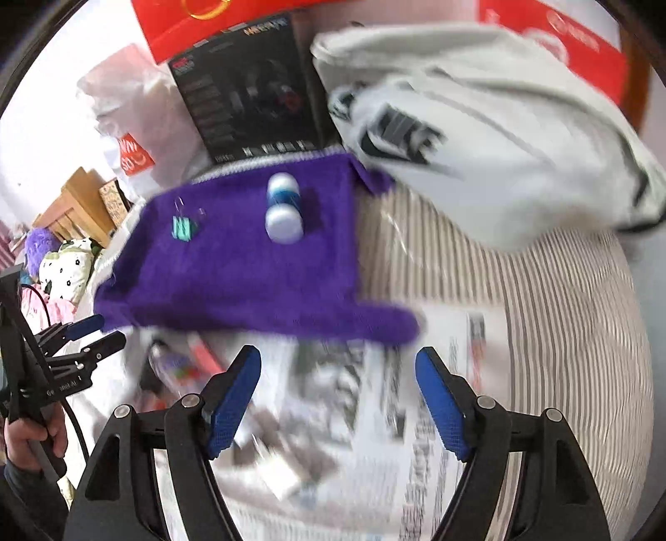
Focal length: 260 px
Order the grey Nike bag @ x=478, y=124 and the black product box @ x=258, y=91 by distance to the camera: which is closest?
The grey Nike bag.
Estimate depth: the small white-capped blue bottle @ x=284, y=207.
Around 0.240 metres.
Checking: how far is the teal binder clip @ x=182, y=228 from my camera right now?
Around 0.292 metres.
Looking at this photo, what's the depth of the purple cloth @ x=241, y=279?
Around 0.246 metres.
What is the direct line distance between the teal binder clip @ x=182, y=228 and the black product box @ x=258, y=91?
Around 0.219 metres.
